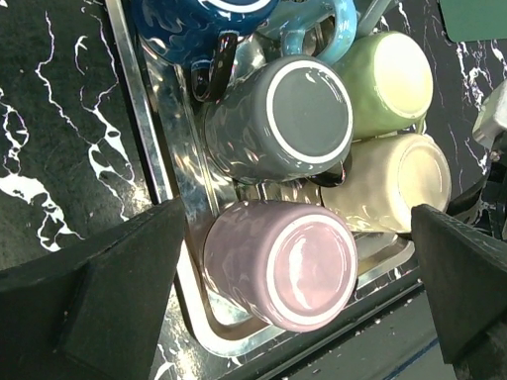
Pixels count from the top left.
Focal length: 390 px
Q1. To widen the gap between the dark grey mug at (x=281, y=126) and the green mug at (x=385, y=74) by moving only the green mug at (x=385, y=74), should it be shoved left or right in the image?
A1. Right.

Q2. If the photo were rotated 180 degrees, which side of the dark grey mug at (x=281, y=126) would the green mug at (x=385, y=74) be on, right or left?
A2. Left.

